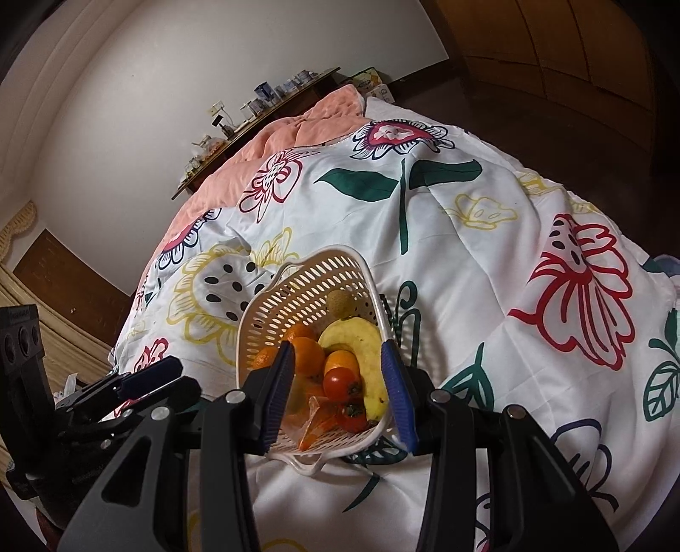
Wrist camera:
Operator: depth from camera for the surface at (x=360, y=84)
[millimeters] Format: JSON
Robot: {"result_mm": 2127}
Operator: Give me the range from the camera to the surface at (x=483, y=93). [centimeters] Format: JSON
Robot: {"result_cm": 149.6}
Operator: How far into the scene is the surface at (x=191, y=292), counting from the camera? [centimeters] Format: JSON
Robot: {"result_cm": 31.4}
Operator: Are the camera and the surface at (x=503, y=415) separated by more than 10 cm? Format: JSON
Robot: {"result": false}
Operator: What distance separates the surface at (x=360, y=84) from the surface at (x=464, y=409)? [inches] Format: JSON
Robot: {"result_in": 114.4}
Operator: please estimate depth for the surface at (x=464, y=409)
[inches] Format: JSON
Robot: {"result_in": 2.8}
